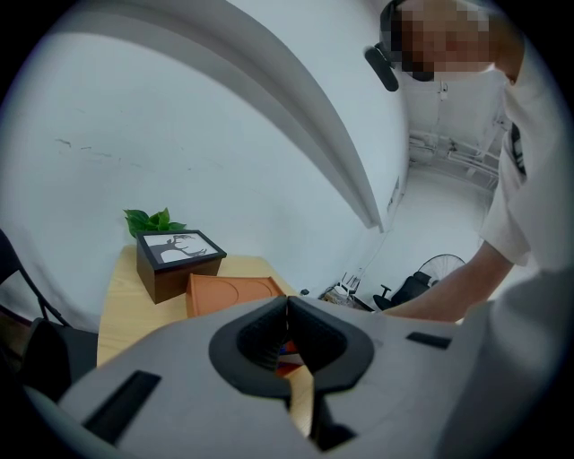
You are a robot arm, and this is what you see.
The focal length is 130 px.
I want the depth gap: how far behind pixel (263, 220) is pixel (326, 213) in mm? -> 353 millimeters
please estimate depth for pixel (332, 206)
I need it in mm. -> 1016 millimeters
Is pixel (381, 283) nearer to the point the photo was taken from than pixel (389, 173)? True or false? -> False
